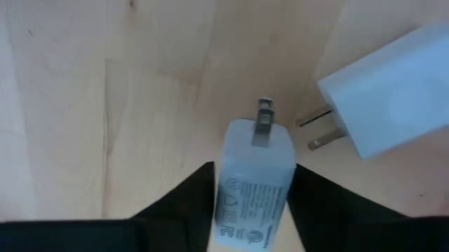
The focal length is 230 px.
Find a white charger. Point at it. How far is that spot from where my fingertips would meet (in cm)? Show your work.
Where the fingertips would meet: pixel (247, 168), depth ≈ 11.0 cm
White charger: pixel (254, 185), depth ≈ 8.4 cm
Forward = object depth - fingertip depth = 8.4 - 11.0 = -2.6 cm
Right of the fingertips ≈ 0.0 cm
Down from the fingertips ≈ 0.2 cm
Straight-line distance = sqrt(forward^2 + right^2 + down^2) = sqrt((-2.6)^2 + 0.0^2 + 0.2^2) = 2.6 cm
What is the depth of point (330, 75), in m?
0.099
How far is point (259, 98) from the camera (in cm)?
11.0
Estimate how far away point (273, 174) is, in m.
0.082
